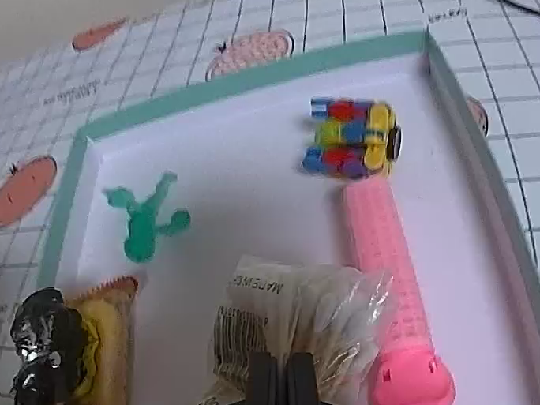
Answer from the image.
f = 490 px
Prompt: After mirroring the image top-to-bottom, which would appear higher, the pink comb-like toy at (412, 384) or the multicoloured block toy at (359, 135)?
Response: the pink comb-like toy

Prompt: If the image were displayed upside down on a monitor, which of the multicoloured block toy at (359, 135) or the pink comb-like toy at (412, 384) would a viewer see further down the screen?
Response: the multicoloured block toy

